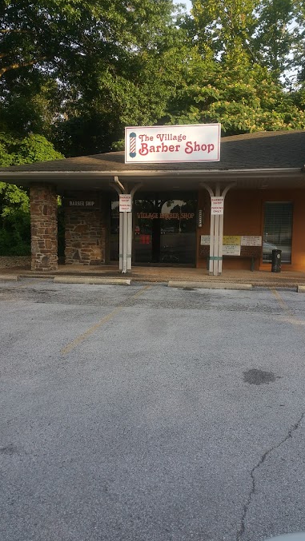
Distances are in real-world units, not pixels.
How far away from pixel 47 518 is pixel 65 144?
25620 millimetres

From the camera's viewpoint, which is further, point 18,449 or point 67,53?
point 67,53

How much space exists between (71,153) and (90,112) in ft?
14.2

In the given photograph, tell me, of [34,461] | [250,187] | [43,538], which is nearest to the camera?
[43,538]

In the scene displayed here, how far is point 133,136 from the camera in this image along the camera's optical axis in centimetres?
1293

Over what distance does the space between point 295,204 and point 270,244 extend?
1627mm

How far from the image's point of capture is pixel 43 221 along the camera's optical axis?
1356 centimetres

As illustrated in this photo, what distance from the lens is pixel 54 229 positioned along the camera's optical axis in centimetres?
1386

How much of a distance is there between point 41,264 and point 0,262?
4.58m

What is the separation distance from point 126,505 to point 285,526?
90 centimetres

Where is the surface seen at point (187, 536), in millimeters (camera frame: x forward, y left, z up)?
(2227, -188, -1419)

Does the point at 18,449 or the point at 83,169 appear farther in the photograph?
the point at 83,169

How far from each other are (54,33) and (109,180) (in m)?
9.07

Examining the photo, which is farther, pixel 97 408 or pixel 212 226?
pixel 212 226

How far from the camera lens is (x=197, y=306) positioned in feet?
28.5

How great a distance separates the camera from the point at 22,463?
2.91 m

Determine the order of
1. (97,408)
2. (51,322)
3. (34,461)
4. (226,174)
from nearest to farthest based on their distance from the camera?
(34,461) → (97,408) → (51,322) → (226,174)

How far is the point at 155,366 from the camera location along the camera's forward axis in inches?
195

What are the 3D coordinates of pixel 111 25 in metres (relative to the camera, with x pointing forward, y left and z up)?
(16.90, 1.67, 10.07)

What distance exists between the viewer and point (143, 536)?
2220 mm

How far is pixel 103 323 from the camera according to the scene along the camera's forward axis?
7084mm

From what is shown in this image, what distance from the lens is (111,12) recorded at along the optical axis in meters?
16.0

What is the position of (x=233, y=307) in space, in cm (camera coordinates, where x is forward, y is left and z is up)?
(865, -168, -77)
